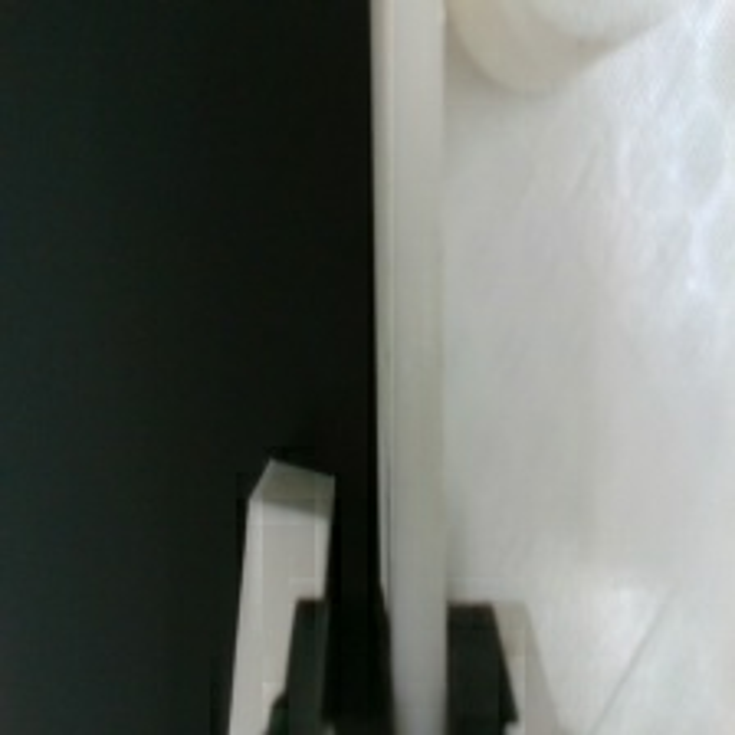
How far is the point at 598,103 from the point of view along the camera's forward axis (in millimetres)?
133

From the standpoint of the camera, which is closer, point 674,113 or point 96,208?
point 674,113

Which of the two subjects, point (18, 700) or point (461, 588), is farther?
point (18, 700)

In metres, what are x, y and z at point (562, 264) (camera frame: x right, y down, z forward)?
(0.049, -0.014, 0.135)

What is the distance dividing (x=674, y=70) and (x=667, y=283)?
0.100ft

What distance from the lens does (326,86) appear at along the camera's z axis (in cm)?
15.4

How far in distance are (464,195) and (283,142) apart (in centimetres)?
5.5

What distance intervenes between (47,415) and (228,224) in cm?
6.4

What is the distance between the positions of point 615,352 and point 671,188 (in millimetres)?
27

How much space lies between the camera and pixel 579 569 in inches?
5.45

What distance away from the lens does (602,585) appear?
0.139 meters

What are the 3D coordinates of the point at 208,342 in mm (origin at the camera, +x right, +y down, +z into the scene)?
(-50, -3, 156)

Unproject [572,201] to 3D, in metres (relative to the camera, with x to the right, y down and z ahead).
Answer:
(0.051, -0.023, 0.134)

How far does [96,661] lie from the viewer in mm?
160

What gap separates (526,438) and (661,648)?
0.049m

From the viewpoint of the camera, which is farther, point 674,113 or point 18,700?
point 18,700

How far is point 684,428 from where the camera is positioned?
0.451 ft

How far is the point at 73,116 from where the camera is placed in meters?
0.153

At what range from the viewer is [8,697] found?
0.160 m

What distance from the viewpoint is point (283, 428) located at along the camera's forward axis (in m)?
0.158

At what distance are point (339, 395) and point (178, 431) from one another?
1.93 inches
